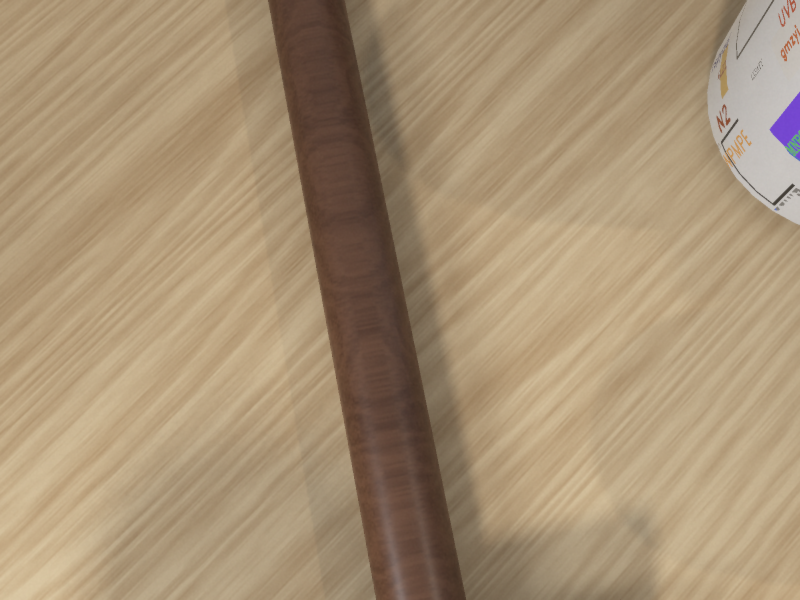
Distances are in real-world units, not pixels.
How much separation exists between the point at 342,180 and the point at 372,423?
74mm

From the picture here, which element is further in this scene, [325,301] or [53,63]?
[53,63]

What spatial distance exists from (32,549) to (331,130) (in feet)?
0.512

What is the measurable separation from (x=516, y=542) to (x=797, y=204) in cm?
13.3

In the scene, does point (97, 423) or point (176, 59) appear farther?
point (176, 59)

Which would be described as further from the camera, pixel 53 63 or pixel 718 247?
pixel 53 63

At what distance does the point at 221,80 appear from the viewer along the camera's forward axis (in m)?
0.334

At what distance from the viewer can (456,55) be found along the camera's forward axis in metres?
0.334

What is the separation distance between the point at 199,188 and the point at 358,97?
61 mm

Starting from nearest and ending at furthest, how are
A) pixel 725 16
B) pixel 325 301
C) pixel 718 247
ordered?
1. pixel 325 301
2. pixel 718 247
3. pixel 725 16

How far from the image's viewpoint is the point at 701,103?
327 millimetres

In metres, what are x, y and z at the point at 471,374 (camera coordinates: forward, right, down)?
(0.306, 0.022, 0.023)

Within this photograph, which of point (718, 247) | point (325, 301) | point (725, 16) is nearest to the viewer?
point (325, 301)

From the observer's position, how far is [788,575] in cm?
28.9

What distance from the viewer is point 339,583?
291mm

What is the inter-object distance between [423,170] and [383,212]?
3.1 cm

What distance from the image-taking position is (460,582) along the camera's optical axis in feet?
0.902

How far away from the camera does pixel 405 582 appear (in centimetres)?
26.7

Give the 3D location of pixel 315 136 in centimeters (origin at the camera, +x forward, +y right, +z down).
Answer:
(30.1, -2.6, -5.0)

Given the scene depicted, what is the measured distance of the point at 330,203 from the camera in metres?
0.295

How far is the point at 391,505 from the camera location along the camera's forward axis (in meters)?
0.272

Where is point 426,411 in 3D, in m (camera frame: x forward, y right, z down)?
(0.288, 0.008, 0.033)

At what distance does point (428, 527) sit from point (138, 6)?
0.205 m
